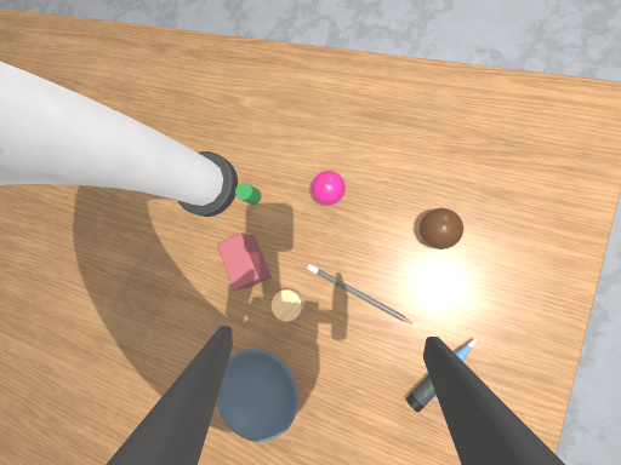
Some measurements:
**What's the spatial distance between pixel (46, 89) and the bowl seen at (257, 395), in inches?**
My estimate is 14.9 inches.

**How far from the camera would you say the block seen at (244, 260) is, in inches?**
It's about 15.3 inches away.

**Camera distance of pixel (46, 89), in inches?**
Close to 7.1 inches.

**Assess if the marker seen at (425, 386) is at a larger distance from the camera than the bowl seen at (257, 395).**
No.

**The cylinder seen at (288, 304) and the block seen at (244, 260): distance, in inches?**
It comes to 3.0 inches.

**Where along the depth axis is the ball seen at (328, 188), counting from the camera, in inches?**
15.0 inches from the camera.

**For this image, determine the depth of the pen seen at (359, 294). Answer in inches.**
The camera is 15.5 inches from the pen seen at (359, 294).

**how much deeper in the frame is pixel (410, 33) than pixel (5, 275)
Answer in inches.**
Just about 21.0 inches.

